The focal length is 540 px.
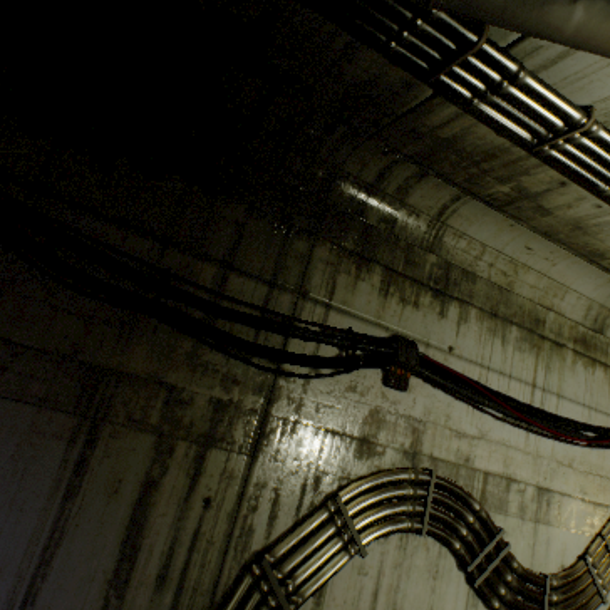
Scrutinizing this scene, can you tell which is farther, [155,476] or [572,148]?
[155,476]

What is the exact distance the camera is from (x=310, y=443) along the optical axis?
380cm

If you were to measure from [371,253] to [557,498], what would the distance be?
9.16 ft

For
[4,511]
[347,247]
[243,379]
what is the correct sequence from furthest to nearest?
[347,247]
[243,379]
[4,511]

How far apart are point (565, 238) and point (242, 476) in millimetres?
3189

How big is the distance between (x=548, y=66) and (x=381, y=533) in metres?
3.18

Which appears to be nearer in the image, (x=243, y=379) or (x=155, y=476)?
(x=155, y=476)

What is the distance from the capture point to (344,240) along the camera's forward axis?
13.3 feet

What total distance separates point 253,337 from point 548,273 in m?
2.93

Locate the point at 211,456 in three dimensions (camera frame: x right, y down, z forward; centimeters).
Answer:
(-56, 91, 350)

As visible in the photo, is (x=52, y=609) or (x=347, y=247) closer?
(x=52, y=609)

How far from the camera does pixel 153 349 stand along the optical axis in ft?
11.1

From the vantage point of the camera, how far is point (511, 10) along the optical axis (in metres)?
2.02

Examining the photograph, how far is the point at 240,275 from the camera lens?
12.0 ft

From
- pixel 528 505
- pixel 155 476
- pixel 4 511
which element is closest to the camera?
pixel 4 511

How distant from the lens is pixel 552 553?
15.5 feet

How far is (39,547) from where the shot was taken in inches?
121

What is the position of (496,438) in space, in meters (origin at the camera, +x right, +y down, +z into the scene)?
(1.64, 1.09, 4.56)

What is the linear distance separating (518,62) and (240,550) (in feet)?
10.7

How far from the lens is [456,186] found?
405 centimetres

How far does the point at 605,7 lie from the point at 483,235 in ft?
8.68

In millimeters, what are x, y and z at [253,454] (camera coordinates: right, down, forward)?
(-309, 938, 3618)

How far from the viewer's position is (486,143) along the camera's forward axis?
3.39 meters
